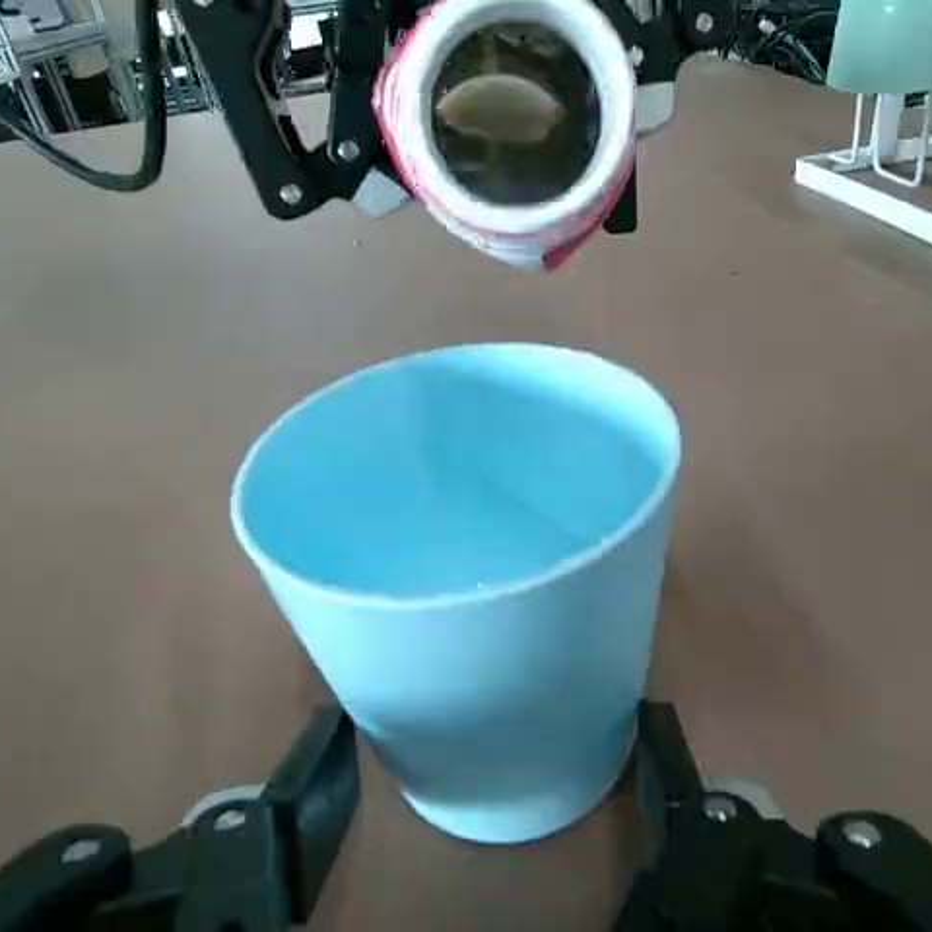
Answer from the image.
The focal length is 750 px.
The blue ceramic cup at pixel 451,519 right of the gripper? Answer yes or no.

no

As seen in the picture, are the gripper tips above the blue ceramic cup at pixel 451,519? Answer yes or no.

no

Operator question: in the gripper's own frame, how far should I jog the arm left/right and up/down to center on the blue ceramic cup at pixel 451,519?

left by 12mm / up by 41mm

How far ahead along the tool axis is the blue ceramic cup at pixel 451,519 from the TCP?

approx. 20mm

